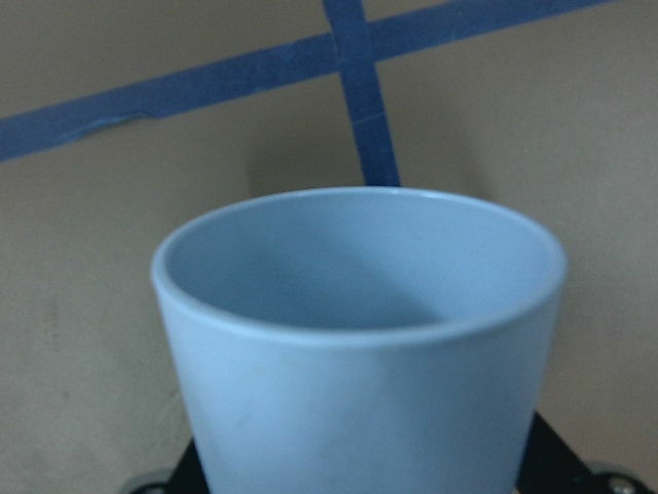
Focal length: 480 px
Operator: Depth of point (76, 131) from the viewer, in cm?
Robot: about 12.4cm
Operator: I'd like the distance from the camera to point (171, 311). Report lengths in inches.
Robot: about 3.8in
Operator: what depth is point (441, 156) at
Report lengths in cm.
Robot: about 13.8cm
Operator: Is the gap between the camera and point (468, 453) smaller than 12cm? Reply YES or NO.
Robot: YES
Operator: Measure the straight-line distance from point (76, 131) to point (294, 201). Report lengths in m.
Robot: about 0.059m
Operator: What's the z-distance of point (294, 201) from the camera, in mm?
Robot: about 130mm
